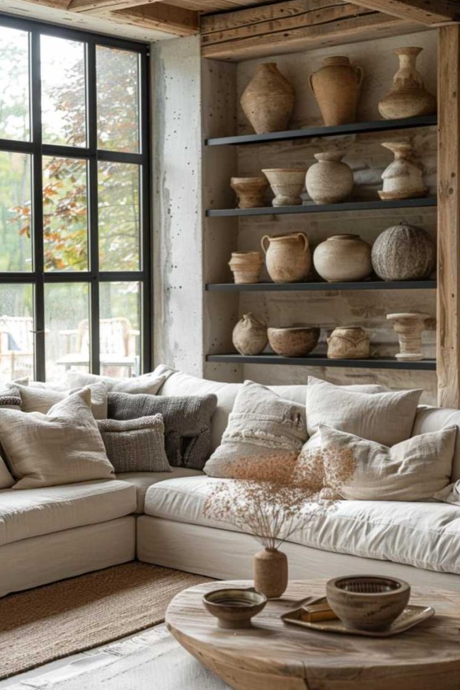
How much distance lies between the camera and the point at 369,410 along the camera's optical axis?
4.63m

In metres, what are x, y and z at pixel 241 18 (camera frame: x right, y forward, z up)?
(0.07, 5.85, 1.89)

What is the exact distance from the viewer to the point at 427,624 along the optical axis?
296 cm

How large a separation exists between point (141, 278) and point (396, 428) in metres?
2.37

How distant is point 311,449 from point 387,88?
2.23m

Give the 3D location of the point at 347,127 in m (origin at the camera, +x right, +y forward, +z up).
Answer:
(0.64, 5.53, 1.19)

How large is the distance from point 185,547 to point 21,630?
3.20 feet

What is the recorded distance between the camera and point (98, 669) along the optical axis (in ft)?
11.3

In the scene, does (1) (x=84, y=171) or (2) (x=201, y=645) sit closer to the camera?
(2) (x=201, y=645)

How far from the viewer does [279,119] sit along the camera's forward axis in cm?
593

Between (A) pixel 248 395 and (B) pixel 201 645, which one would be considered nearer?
(B) pixel 201 645

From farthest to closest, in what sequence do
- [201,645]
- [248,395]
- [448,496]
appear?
1. [248,395]
2. [448,496]
3. [201,645]

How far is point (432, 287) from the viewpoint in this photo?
521 cm

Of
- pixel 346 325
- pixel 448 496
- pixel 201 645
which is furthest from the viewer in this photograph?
pixel 346 325

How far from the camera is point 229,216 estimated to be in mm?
6280

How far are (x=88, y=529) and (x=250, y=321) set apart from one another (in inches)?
75.9

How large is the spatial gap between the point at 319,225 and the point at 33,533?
8.80 ft

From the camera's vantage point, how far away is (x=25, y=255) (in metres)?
5.71

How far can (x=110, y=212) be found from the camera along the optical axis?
618cm

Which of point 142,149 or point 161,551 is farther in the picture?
point 142,149

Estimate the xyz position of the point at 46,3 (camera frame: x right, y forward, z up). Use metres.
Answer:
(-0.94, 5.16, 1.74)

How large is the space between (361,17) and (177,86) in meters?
1.33

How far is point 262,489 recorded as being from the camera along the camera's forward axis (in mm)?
3225
